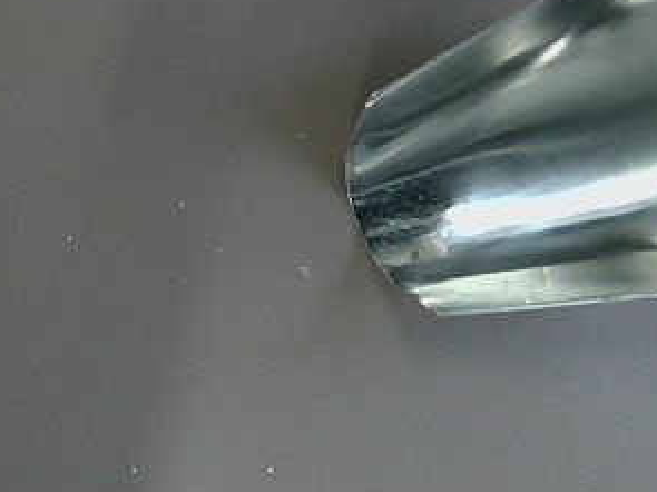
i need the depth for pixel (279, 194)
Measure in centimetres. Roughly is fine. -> 33 cm
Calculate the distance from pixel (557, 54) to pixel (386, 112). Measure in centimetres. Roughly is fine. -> 5 cm
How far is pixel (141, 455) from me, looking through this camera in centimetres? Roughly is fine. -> 33 cm
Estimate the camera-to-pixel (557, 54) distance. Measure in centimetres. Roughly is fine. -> 31 cm
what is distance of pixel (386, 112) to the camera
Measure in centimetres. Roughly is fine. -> 31 cm
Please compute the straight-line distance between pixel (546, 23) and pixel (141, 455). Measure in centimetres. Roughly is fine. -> 18 cm
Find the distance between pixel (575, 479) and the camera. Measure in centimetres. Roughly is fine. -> 34 cm
